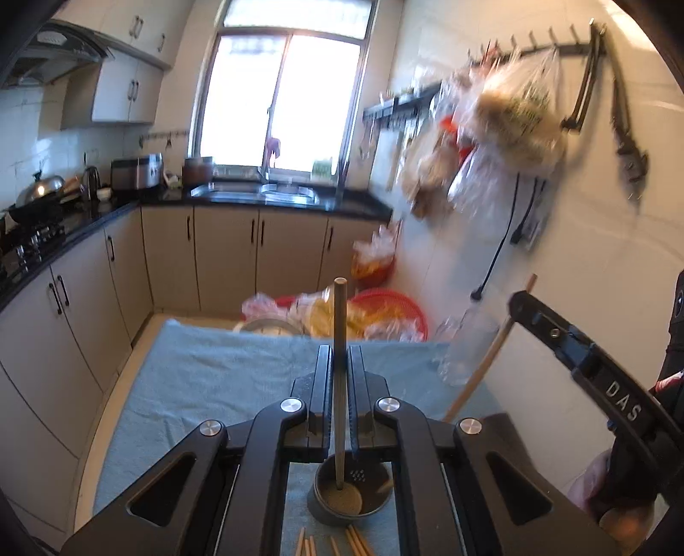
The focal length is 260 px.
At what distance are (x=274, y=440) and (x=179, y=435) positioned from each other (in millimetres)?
353

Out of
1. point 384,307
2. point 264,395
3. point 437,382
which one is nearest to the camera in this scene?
point 264,395

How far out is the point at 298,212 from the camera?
1312mm

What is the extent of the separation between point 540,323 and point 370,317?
845mm

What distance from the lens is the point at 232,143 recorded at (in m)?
1.60

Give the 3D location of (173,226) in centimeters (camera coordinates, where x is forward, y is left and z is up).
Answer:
(120.9, 91.5, 32.2)

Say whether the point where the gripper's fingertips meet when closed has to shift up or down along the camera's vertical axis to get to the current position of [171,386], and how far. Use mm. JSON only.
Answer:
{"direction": "down", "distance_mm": 135}

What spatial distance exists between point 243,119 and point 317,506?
205.6 centimetres

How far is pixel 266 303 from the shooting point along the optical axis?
880 millimetres

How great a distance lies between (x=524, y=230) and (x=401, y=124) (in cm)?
104.2

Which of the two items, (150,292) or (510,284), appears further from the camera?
(150,292)

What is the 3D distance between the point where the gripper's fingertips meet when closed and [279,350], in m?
0.40

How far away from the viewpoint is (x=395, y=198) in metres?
1.35

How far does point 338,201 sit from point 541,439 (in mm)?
1503

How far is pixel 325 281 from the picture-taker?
60.37 inches

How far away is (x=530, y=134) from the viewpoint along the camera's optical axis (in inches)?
14.09

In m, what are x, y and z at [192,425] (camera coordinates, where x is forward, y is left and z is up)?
(0.305, 0.220, -0.208)

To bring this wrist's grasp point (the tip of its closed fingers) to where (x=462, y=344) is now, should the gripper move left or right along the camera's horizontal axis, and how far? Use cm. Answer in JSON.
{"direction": "right", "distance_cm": 23.6}

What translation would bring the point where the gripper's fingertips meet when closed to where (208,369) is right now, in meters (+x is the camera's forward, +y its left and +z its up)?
(0.278, 0.233, -0.115)

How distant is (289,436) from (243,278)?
4.854 ft

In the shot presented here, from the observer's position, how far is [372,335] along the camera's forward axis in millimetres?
878

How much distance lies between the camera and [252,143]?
163.0cm

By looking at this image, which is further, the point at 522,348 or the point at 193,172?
the point at 193,172

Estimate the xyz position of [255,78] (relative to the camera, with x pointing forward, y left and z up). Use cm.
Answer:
(138.5, 60.7, 148.6)

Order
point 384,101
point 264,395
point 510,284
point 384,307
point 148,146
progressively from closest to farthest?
point 264,395
point 510,284
point 384,307
point 384,101
point 148,146

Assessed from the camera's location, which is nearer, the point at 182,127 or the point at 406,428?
the point at 406,428

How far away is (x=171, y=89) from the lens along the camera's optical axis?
1.18 m
